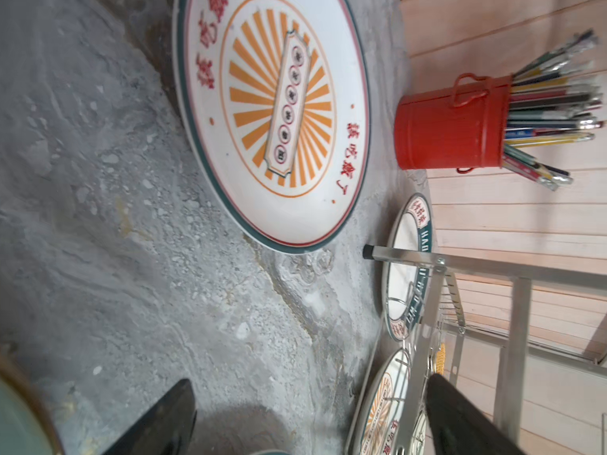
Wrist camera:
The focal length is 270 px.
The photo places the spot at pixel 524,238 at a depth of 531mm.
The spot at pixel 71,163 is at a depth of 102mm.
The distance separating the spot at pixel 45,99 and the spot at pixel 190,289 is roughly 91mm.
